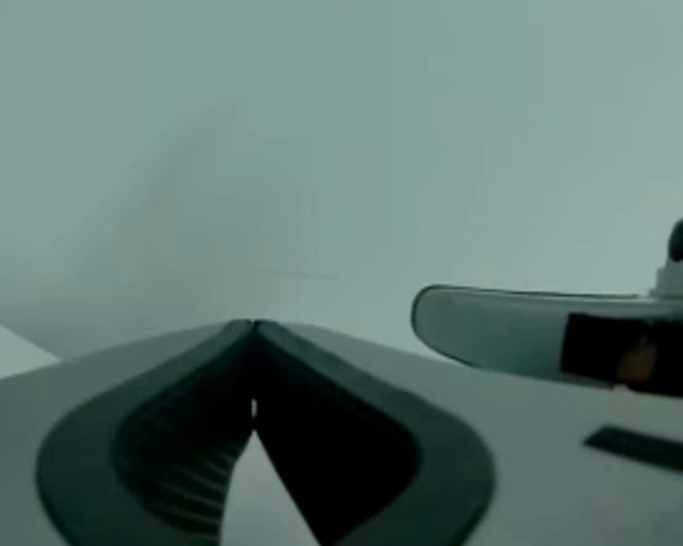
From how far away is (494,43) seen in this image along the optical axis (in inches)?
21.38

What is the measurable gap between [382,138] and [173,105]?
34.2 centimetres

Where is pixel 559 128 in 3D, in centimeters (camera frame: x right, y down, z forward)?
(37.7, -21.6, 58.4)

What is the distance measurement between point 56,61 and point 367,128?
0.576 meters

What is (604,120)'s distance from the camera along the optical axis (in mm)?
591

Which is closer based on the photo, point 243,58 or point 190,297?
point 243,58

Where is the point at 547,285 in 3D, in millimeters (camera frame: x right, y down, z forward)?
(341, 34, 637)

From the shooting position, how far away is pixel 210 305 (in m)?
0.595

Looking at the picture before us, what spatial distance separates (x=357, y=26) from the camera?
1.692 ft

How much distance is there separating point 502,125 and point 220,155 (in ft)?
1.497

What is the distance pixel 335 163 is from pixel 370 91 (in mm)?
128

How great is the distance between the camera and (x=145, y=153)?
0.530 m

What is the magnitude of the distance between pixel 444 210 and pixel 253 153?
312mm

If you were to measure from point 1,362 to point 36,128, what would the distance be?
40.9 cm

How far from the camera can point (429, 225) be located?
0.596 metres

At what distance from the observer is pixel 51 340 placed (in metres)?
0.594

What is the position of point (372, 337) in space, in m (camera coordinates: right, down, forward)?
(0.049, 0.102, 0.627)

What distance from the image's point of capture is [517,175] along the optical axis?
1.946 ft

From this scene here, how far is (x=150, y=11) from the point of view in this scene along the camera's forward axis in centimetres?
47.2
